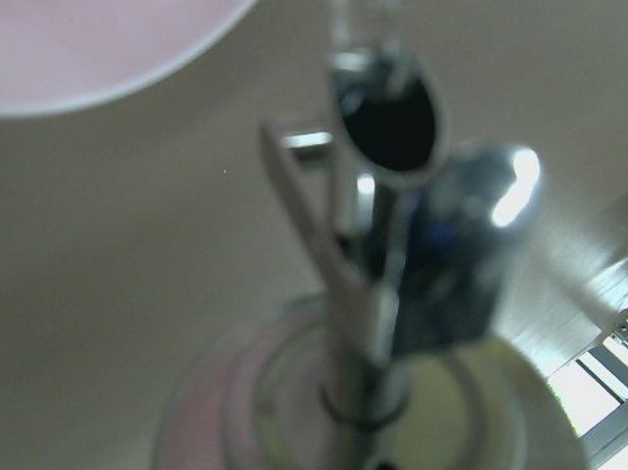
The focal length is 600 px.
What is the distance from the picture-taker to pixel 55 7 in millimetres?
86

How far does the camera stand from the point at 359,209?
109 millimetres

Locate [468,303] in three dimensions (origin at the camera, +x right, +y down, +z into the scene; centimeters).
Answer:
(2.9, 1.3, 11.4)

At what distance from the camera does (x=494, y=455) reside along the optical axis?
0.134m

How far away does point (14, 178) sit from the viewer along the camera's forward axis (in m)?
0.218

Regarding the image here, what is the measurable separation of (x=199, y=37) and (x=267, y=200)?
0.760 feet

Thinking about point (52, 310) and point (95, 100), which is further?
point (52, 310)

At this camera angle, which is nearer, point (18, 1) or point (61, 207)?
point (18, 1)

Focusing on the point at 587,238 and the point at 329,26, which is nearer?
the point at 329,26

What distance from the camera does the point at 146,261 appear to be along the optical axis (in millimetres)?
289

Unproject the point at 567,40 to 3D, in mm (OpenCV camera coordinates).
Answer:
(155, -119, 382)

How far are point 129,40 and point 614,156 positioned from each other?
564 mm

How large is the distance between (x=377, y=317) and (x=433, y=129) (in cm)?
3.7

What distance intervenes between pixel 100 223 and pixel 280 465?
0.162 m

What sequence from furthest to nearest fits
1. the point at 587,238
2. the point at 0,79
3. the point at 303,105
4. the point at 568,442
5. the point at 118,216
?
the point at 587,238
the point at 303,105
the point at 118,216
the point at 568,442
the point at 0,79

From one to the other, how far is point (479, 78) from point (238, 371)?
0.867ft

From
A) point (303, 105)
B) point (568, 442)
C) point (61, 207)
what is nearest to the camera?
point (568, 442)

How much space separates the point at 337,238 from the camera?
116mm

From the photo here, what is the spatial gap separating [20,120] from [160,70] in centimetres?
15.0

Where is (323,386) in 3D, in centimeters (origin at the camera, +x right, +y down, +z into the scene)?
(0.2, 3.5, 13.9)

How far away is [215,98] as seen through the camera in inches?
9.82

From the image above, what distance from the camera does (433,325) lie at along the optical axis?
4.59 inches

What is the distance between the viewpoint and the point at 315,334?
0.489 ft
